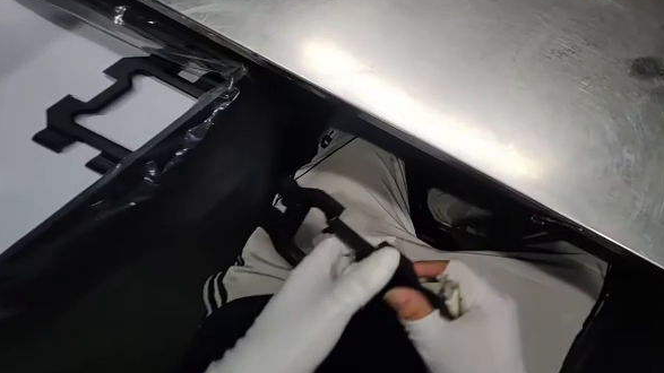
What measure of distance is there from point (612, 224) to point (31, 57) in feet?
2.249

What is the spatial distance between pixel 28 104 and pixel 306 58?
0.385 m

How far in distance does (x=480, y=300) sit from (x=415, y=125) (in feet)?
0.575

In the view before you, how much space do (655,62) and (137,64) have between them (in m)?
0.594

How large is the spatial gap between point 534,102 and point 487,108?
46 mm

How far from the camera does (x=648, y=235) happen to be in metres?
0.293

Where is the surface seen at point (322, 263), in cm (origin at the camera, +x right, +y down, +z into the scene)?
(-0.3, 7.2, 31.2)

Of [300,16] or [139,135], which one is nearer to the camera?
[300,16]

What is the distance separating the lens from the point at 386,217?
19.52 inches

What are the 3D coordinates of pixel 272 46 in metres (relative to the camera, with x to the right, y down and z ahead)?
(-0.050, -0.151, 0.303)

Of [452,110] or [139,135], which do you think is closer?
[452,110]

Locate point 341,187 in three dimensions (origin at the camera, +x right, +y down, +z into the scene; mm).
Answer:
(15, 2, 509)

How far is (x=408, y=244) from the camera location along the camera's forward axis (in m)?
0.483

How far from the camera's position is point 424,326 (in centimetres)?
28.3

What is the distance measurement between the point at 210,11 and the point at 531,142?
0.308m

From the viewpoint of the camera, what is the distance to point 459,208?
77.4 cm

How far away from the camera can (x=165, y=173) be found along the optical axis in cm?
43.3

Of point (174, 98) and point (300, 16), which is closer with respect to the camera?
point (300, 16)

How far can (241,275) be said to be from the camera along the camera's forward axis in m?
0.484

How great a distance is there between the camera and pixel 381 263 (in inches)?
10.36

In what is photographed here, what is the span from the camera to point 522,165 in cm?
29.3
